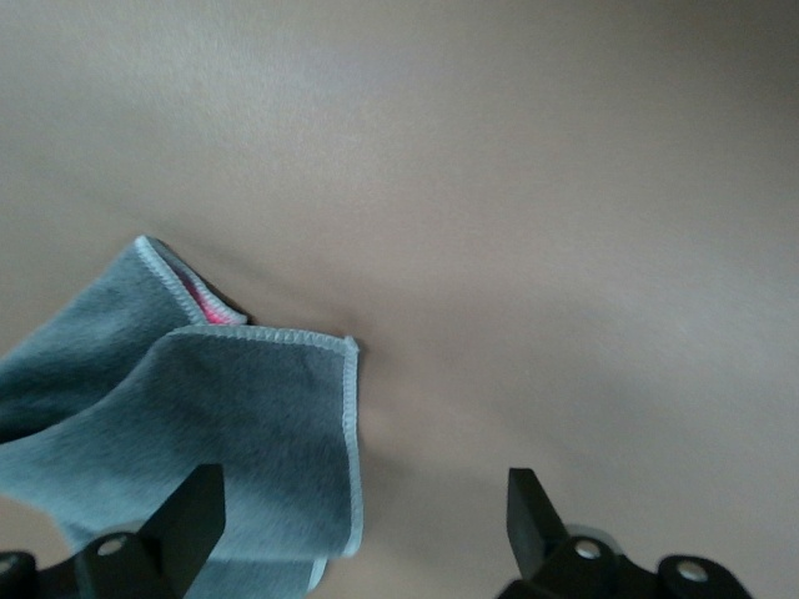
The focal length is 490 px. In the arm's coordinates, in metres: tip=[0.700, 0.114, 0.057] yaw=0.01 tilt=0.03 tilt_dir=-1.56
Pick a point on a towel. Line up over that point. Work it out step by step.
Towel: pixel (147, 381)
Going straight down, the gripper lands at: (377, 413)
Error right in the image ≈ -0.085 m
Error up in the image ≈ 0.028 m
Image right, in the arm's axes = (cos(yaw), sin(yaw)) = (cos(0.01), sin(0.01)) = (1.000, 0.010)
Image up, in the arm's axes = (-sin(yaw), cos(yaw)) = (-0.010, 1.000)
Move = error right × image right + error up × image up = -0.085 × (1.000, 0.010) + 0.028 × (-0.010, 1.000) = (-0.085, 0.027) m
New position = tip + move = (0.700, 0.114) + (-0.085, 0.027) = (0.615, 0.141) m
Distance to move = √((-0.085)² + 0.027²) = 0.089 m
Already lined up (within 0.02 m)? 0.089 ≥ 0.02, so no
